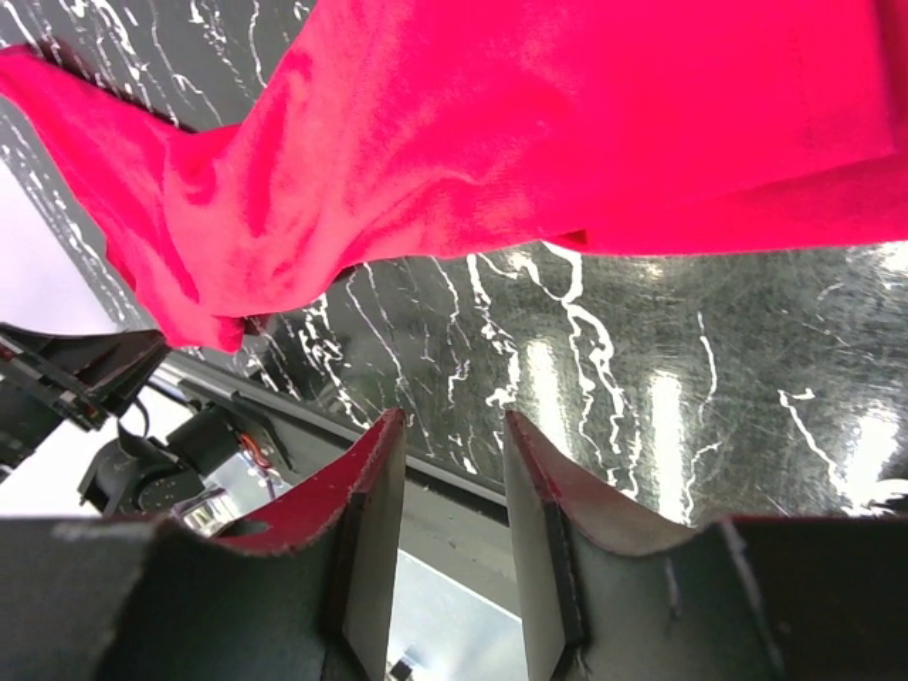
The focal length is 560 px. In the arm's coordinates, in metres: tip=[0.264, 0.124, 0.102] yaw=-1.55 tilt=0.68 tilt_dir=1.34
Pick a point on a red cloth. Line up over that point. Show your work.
Red cloth: pixel (440, 128)
Where the gripper would land: (612, 264)
Offset right in the image ~ -0.058 m
Offset up in the image ~ 0.046 m
Image right, in the arm's axes = (cos(yaw), sin(yaw)) = (cos(-1.55), sin(-1.55)) = (0.021, -1.000)
Image up, in the arm's axes = (-sin(yaw), cos(yaw)) = (1.000, 0.021)
Move = offset right * image right + offset up * image up = -0.058 * (0.021, -1.000) + 0.046 * (1.000, 0.021) = (0.045, 0.059) m
Goal = tip + move = (0.264, 0.124) + (0.045, 0.059) = (0.309, 0.183) m
Length of the move = sqrt(0.045**2 + 0.059**2) = 0.074 m
Lined up to begin with (within 0.02 m)? 0.074 >= 0.02, so no
